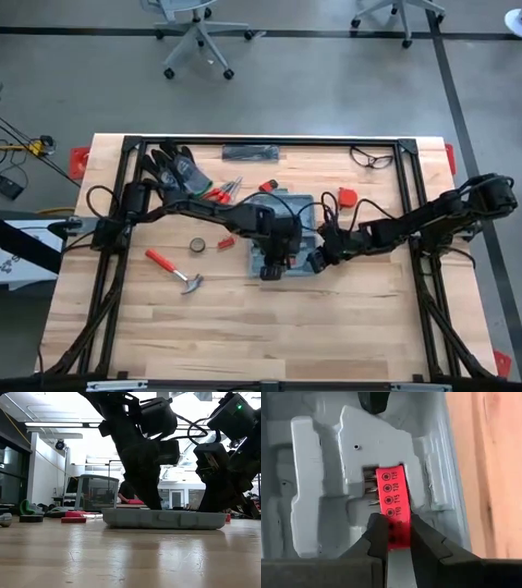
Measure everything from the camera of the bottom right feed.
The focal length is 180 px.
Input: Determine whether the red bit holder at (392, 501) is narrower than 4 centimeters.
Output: yes
